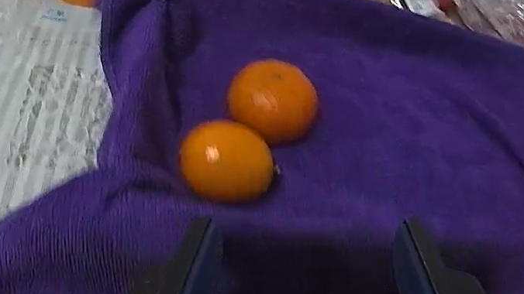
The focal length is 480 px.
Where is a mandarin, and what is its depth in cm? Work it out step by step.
Location: (273, 100)
Edge pixels: (236, 74), (312, 125)
Size in pixels = sqrt((312 - 236)^2 + (125 - 74)^2) = 92 px
Physical size ≈ 4.3 cm
Distance = focal length * physical size / size in pixels = 480 * 4.3 / 92 = 22.4 cm
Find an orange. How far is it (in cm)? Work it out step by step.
Location: (227, 159)
Edge pixels: (178, 161), (273, 161)
Size in pixels = 273 - 178 = 95 px
Physical size ≈ 3.7 cm
Distance = focal length * physical size / size in pixels = 480 * 3.7 / 95 = 18.7 cm
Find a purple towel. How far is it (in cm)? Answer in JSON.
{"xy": [393, 114], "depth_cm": 28.6}
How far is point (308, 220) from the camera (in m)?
0.15
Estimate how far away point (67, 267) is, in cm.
12.5
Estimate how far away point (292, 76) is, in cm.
22.3
